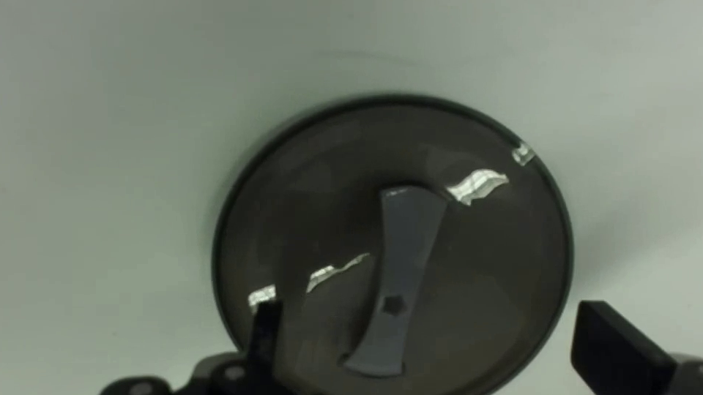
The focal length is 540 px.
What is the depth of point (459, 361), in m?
0.183
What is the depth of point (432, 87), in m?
0.152
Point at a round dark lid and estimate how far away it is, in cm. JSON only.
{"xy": [395, 224], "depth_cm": 15.9}
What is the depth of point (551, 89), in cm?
15.2
